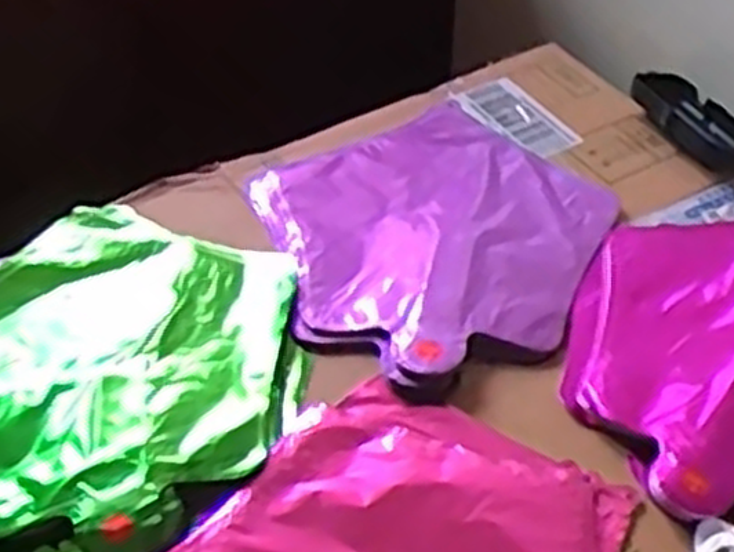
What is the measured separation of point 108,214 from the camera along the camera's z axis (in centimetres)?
74.7

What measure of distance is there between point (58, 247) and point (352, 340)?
0.750 ft

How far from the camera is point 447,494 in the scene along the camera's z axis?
0.567 metres

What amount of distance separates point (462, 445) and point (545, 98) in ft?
1.231

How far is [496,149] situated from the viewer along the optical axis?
0.790 m

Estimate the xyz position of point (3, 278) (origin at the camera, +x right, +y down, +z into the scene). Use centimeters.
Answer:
(-24.4, 0.1, 70.5)

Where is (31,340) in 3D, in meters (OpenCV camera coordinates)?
(-0.212, 0.041, 0.661)

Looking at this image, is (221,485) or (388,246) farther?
(388,246)

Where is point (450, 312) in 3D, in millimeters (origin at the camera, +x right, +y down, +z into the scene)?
(53, 23, 654)

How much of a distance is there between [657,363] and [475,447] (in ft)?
0.419

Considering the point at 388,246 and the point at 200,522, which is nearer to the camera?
the point at 200,522

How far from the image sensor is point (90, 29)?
3.562 ft

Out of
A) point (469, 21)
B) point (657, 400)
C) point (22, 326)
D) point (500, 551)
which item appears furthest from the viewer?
point (469, 21)

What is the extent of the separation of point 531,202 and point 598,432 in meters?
0.197

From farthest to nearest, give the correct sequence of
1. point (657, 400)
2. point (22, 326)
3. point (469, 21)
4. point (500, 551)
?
point (469, 21)
point (22, 326)
point (657, 400)
point (500, 551)

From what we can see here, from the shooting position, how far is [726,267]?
2.274 feet

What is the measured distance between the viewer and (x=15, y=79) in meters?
1.112

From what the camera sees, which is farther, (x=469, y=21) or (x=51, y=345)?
(x=469, y=21)

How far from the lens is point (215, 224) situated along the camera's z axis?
0.741 meters

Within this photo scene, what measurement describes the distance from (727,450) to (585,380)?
0.091 m

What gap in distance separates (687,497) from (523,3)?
734mm

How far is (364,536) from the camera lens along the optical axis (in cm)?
55.2

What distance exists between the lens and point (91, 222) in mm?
748
